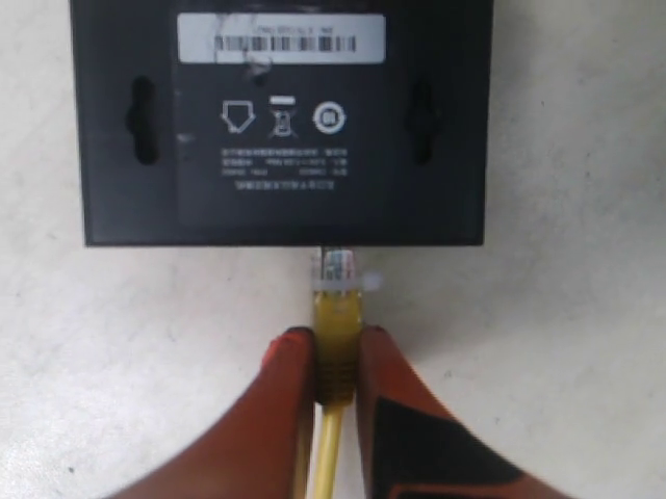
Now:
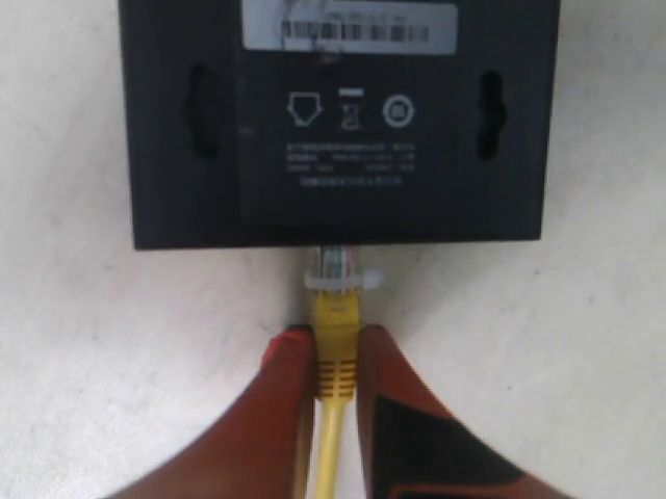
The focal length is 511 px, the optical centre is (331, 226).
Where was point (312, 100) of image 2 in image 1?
[245, 108]
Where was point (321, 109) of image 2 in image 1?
[253, 117]
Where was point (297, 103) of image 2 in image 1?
[230, 111]
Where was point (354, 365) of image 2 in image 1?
moved
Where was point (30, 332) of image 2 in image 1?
out of view
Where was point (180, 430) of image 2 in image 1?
[63, 382]
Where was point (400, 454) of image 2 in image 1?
on the gripper
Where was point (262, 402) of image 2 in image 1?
on the gripper
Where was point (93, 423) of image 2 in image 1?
out of view
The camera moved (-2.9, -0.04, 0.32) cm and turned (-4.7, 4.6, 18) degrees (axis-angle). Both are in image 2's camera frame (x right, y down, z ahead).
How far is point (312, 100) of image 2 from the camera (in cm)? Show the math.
Same point in image 1: (245, 108)
Lens distortion: small
Corrected for the turn = (245, 108) rotated by (4.7, -4.6, -18) degrees = (160, 101)
Shift in x = 160 - 312 = -152 px
Pixels from centre = 160 - 331 = -171 px
Depth = (focal length · move right - pixels from centre · move ahead) / shift = (511 · (-2.9) - (-171) · 0.32) / (-152) = (-1481.9 - (-54.72)) / (-152) = -1427.18 / (-152) = 9.4 cm
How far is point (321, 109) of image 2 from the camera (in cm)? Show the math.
Same point in image 1: (253, 117)
Lens distortion: small
Corrected for the turn = (253, 117) rotated by (4.7, -4.6, -18) degrees = (171, 108)
Shift in x = 171 - 321 = -150 px
Pixels from centre = 171 - 331 = -160 px
Depth = (focal length · move right - pixels from centre · move ahead) / shift = (511 · (-2.9) - (-160) · 0.32) / (-150) = (-1481.9 - (-51.2)) / (-150) = -1430.7 / (-150) = 9.5 cm
